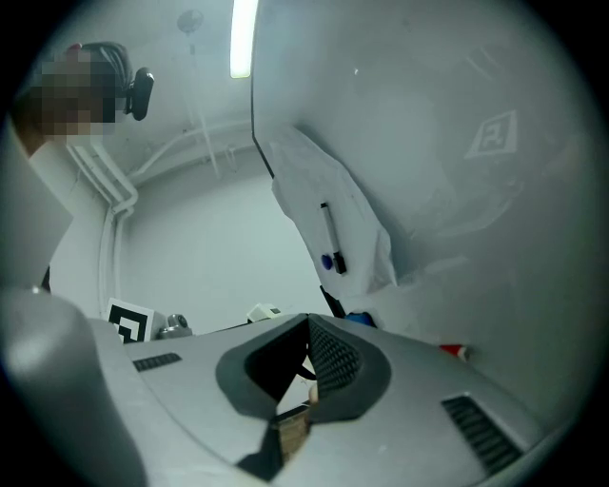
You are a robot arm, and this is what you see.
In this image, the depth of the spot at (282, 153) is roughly 0.231 metres.
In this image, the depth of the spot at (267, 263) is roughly 1.471 metres.
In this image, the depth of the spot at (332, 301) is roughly 0.297 metres.
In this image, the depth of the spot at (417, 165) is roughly 0.077 metres.
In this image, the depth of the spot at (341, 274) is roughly 0.231 metres.
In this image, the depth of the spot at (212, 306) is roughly 1.183 metres.
